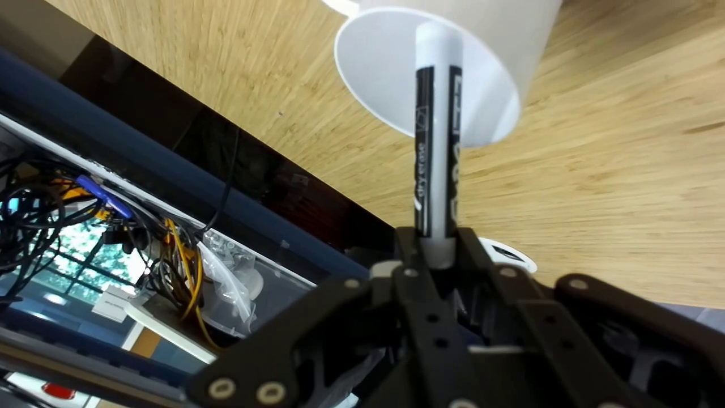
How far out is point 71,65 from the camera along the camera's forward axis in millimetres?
630

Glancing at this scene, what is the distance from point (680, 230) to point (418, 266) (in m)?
0.28

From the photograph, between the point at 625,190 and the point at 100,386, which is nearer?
the point at 625,190

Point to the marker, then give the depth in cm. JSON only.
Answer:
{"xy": [438, 147], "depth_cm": 15.0}

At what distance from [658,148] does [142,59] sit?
51.8cm

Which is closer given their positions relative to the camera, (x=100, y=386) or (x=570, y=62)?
(x=570, y=62)

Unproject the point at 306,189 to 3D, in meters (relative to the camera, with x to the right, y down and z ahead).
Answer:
(-0.166, -0.048, 1.233)

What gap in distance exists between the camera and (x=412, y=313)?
0.10 metres

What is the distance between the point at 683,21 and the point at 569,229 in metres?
0.25

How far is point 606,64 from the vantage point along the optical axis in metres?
0.21

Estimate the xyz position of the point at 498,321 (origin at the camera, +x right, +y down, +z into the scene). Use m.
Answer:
(0.040, 0.034, 0.122)

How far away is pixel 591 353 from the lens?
0.09m

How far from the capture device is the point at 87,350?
1.10m

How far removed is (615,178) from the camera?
0.29 m

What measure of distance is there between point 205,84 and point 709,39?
17.38 inches

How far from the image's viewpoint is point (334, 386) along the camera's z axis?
0.370 feet

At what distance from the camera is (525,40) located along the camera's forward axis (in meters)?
0.14

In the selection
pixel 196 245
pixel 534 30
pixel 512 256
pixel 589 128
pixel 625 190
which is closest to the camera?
pixel 534 30
